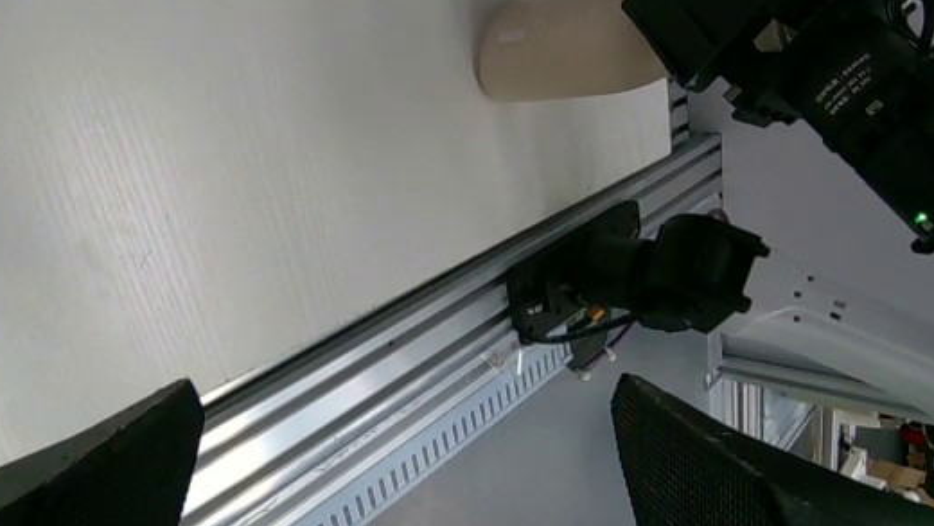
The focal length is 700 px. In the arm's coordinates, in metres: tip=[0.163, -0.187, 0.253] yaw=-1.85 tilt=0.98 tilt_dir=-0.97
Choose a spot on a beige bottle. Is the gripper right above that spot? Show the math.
Beige bottle: at (568, 43)
Where the gripper would land: (42, 273)
Offset right in the picture ≈ 0.316 m
Offset up in the picture ≈ 0.128 m
Picture right, in the arm's axes = (cos(yaw), sin(yaw)) = (cos(-1.85), sin(-1.85)) = (-0.276, -0.961)
Picture up, in the arm's axes = (-sin(yaw), cos(yaw)) = (0.961, -0.276)
Move = offset right · picture right + offset up · picture up = 0.316 · (-0.276, -0.961) + 0.128 · (0.961, -0.276) = (0.036, -0.339) m
Target = tip + move = (0.163, -0.187) + (0.036, -0.339) = (0.199, -0.526) m
Distance to move = √(0.036² + (-0.339)²) = 0.341 m
Lined up (within 0.02 m)? 0.341 ≥ 0.02, so no
